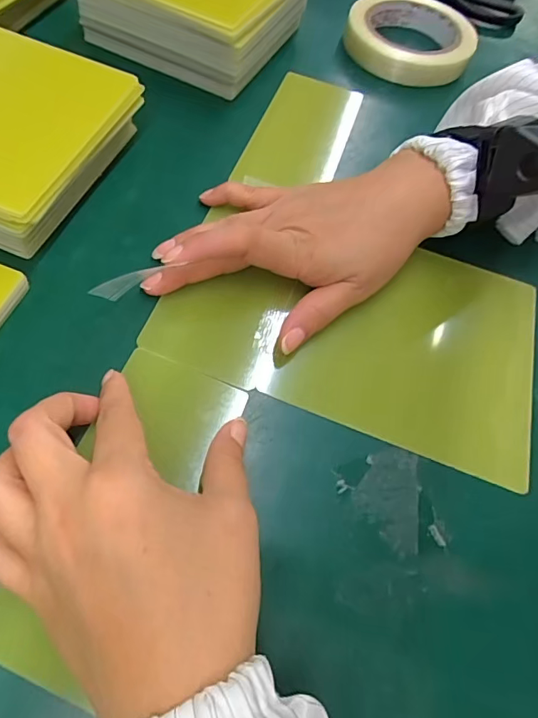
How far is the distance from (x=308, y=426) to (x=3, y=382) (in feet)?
0.513

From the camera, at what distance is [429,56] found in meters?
0.378

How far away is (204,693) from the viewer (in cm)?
14.6

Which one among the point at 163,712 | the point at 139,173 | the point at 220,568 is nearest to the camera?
the point at 163,712

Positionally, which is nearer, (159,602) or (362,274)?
(159,602)

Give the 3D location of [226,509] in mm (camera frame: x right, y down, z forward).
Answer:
(-17, 56, 184)

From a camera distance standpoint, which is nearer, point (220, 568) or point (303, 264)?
point (220, 568)

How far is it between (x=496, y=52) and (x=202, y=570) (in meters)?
0.537

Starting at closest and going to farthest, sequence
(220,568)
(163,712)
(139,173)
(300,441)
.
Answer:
(163,712)
(220,568)
(300,441)
(139,173)

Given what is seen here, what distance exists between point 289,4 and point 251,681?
43.3cm

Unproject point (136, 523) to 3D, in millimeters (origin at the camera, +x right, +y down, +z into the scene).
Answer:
(-46, 54, 161)

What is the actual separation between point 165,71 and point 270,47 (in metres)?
0.091

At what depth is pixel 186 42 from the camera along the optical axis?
0.321 m

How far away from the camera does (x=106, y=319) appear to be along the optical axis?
0.830ft

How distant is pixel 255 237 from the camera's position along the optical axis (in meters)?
0.245

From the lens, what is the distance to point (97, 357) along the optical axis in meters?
0.244

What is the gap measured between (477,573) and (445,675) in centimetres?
4.3

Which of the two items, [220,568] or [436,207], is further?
[436,207]

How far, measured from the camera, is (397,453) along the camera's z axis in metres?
0.251

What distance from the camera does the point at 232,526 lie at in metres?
0.180

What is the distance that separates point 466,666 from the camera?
21.8cm

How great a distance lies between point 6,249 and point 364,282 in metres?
0.208

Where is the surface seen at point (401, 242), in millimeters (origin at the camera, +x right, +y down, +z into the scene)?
(73, -67, 268)
